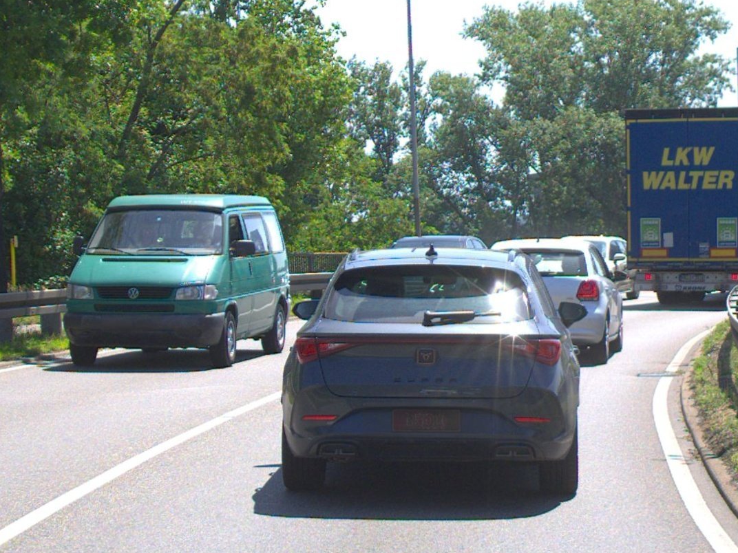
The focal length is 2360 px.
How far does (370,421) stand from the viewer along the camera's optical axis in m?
12.8

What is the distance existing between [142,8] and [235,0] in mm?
22205

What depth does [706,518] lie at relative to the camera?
1288cm

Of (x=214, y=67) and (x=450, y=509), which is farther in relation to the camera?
(x=214, y=67)

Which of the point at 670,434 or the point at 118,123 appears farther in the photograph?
the point at 118,123

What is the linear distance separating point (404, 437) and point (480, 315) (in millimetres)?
769

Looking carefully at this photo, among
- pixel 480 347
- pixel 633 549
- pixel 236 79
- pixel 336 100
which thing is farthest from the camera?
pixel 336 100

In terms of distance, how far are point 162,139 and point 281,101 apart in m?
2.62

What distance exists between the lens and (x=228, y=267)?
87.5ft

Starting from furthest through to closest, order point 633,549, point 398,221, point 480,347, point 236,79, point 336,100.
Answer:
1. point 398,221
2. point 336,100
3. point 236,79
4. point 480,347
5. point 633,549

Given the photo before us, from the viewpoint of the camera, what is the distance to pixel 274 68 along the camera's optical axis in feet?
150

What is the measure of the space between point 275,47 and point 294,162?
534 centimetres

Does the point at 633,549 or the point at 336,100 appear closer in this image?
the point at 633,549

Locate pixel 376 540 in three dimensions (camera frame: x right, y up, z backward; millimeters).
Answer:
(37, -1316, -11809)

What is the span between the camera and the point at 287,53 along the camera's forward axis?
152ft

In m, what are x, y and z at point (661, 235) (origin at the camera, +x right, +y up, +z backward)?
(5.85, 0.82, -47.28)

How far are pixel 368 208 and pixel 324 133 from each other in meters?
10.0

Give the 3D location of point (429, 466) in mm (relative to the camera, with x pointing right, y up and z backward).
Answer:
(327, -1018, -12691)

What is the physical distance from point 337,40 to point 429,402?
40534mm

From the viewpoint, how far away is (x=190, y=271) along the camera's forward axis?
1048 inches

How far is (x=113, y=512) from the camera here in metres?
12.9

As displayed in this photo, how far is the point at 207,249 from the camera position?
27.1 m

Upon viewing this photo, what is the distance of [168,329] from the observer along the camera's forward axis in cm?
2644
